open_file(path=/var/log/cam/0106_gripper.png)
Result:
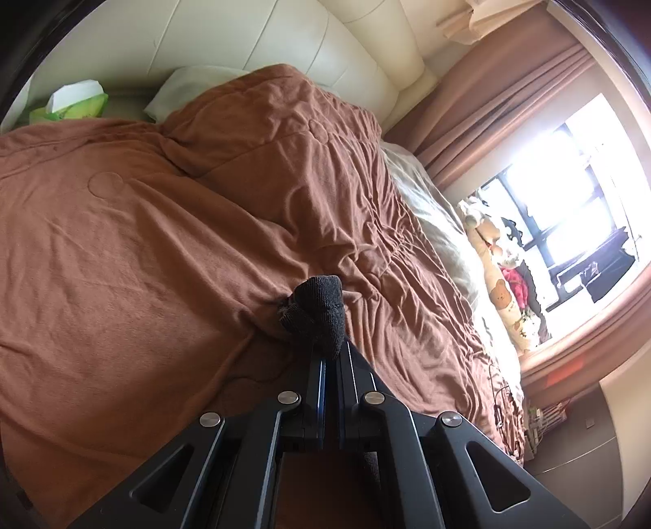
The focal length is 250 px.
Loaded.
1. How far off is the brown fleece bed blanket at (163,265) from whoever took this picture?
roughly 8.9 inches
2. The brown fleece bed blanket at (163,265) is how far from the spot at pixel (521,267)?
roughly 76.3 inches
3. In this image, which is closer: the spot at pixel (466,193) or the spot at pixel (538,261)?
the spot at pixel (466,193)
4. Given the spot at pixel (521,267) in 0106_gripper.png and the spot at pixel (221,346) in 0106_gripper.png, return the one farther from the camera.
the spot at pixel (521,267) in 0106_gripper.png
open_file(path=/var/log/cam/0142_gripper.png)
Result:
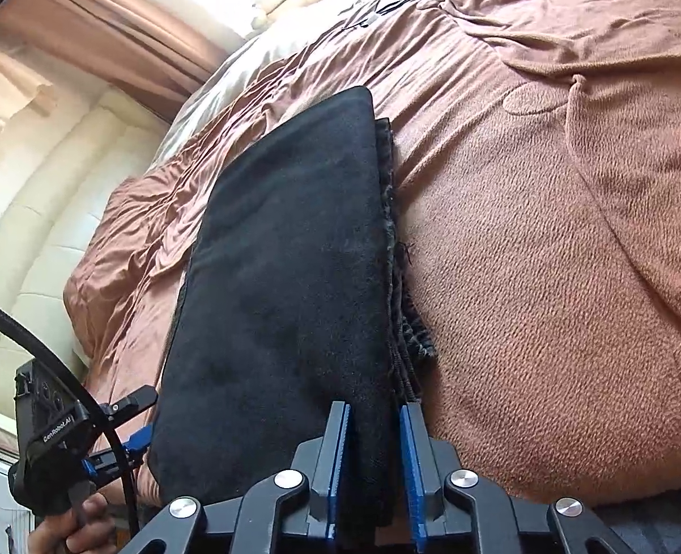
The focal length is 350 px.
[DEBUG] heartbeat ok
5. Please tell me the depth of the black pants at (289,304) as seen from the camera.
roughly 7.7 inches
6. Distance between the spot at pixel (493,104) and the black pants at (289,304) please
roughly 8.4 inches
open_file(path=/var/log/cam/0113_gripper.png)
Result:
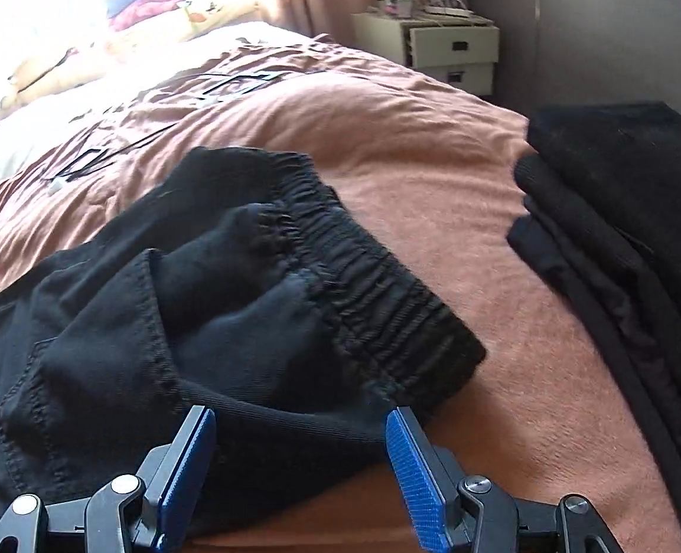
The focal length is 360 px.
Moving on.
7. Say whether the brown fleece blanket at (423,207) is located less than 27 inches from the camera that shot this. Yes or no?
yes
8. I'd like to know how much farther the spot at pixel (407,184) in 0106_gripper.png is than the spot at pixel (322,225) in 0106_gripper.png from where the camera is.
roughly 19.4 inches
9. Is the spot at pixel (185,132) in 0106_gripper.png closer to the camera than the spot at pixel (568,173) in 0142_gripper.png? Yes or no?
no
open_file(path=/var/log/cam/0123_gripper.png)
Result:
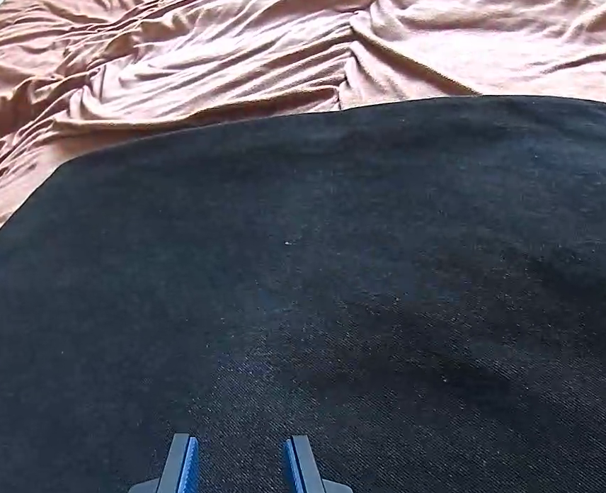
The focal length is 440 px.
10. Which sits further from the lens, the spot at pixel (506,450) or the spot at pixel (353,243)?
the spot at pixel (353,243)
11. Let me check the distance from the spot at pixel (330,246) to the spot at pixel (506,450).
roughly 4.7 inches
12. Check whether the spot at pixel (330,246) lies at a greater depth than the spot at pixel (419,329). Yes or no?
yes
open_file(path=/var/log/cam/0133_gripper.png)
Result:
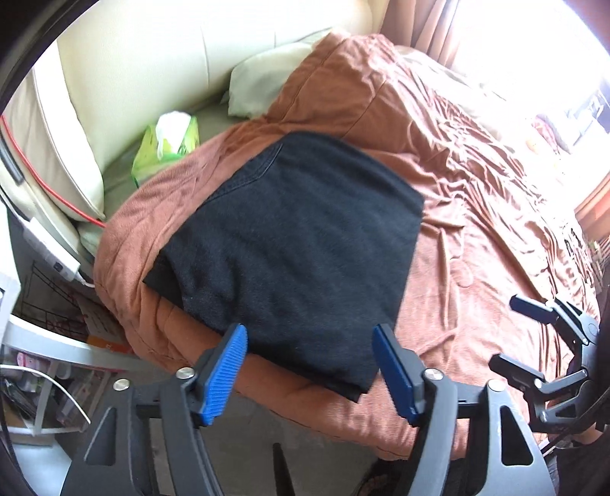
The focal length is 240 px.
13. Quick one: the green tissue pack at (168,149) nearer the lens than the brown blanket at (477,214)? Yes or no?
yes
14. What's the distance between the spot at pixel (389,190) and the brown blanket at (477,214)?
roughly 10.5 inches
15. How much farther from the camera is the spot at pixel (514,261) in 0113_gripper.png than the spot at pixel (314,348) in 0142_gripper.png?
3.2 inches
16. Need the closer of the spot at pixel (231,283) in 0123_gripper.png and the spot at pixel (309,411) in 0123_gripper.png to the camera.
the spot at pixel (309,411) in 0123_gripper.png
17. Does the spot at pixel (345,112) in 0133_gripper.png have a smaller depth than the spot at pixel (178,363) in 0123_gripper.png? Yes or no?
no
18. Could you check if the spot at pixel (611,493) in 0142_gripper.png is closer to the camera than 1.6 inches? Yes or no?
no
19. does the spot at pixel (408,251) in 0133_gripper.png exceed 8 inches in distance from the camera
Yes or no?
yes
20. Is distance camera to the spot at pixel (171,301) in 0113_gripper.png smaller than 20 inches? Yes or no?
yes
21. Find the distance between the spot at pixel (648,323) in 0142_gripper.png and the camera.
roughly 4.3 inches
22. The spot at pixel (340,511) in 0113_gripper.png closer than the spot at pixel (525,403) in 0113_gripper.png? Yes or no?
yes
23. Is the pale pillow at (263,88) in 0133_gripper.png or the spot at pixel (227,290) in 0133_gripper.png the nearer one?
the spot at pixel (227,290) in 0133_gripper.png
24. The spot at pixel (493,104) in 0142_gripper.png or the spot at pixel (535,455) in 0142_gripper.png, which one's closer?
the spot at pixel (535,455) in 0142_gripper.png
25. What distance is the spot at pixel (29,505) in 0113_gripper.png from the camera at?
roughly 1.9 inches
